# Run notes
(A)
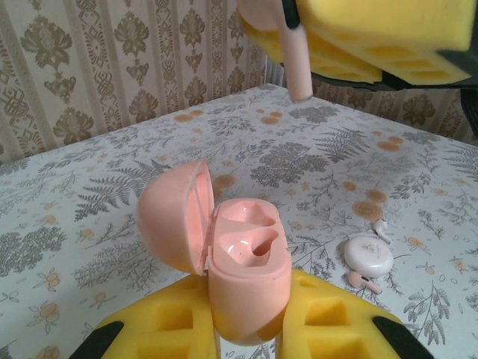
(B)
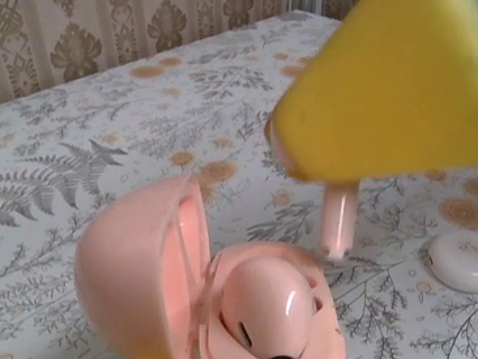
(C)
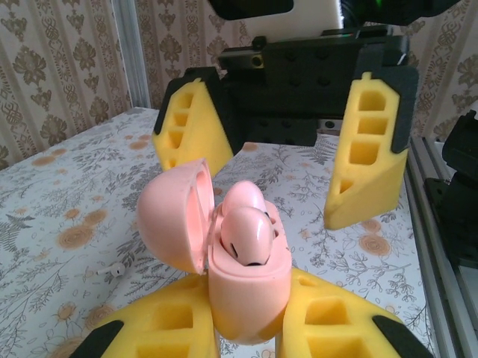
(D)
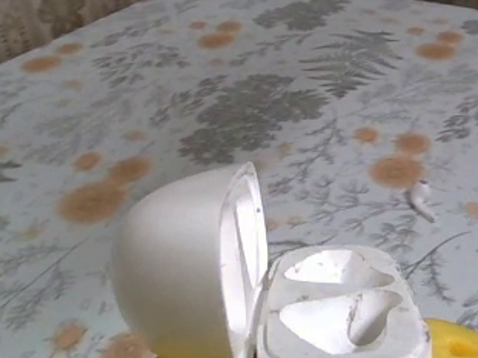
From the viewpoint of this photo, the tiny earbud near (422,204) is 15.7 inches away.
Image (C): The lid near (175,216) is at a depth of 2.4 inches.
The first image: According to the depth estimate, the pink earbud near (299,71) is 2.6 inches from the camera.
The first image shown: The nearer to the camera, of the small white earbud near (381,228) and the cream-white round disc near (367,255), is the cream-white round disc.
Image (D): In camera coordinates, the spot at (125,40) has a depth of 27.0 inches.
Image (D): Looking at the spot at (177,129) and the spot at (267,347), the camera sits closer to the spot at (267,347).
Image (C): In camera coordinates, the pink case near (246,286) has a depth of 2.4 inches.
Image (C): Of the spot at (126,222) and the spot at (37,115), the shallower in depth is the spot at (126,222).
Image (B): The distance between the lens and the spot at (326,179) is 3.3 inches.
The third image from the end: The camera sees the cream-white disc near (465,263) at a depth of 12.3 inches.
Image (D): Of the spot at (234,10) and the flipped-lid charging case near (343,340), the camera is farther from the spot at (234,10).
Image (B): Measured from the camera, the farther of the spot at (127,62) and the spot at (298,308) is the spot at (127,62).
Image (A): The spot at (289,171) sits 18.2 inches from the camera.
